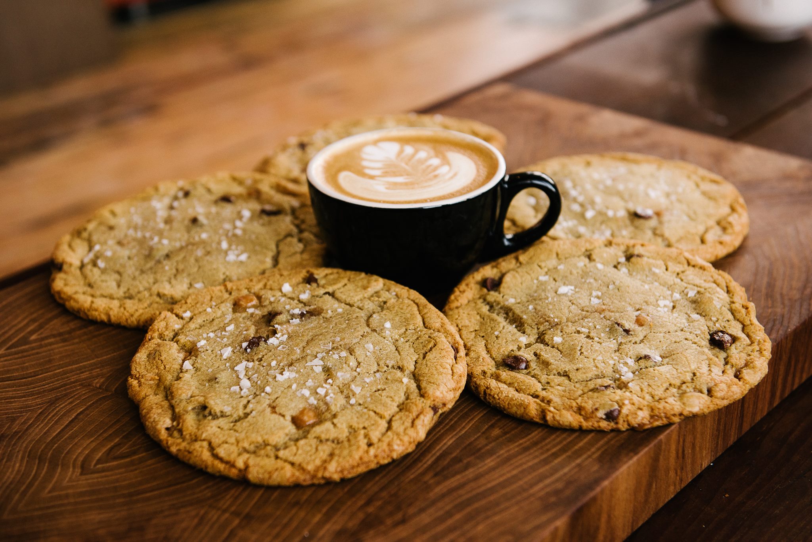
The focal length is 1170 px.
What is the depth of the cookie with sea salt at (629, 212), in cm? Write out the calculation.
Edge pixels: (514, 197), (749, 230)
True span ≈ 11.2 cm
Span in pixels = √((749 − 514)² + (230 − 197)²) = 237 px
Distance = focal length × true span ÷ span in pixels = 1170 × 11.2 ÷ 237 = 55.3 cm
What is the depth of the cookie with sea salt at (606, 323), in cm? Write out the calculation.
Edge pixels: (458, 333), (766, 335)
True span ≈ 12.4 cm
Span in pixels = √((766 − 458)² + (335 − 333)²) = 308 px
Distance = focal length × true span ÷ span in pixels = 1170 × 12.4 ÷ 308 = 47.1 cm
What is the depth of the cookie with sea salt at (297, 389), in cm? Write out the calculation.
Edge pixels: (127, 391), (465, 349)
True span ≈ 13.2 cm
Span in pixels = √((465 − 127)² + (391 − 349)²) = 341 px
Distance = focal length × true span ÷ span in pixels = 1170 × 13.2 ÷ 341 = 45.3 cm
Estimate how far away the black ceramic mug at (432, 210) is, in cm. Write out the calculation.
Edge pixels: (312, 210), (560, 210)
True span ≈ 10.5 cm
Span in pixels = 560 − 312 = 248 px
Distance = focal length × true span ÷ span in pixels = 1170 × 10.5 ÷ 248 = 49.5 cm
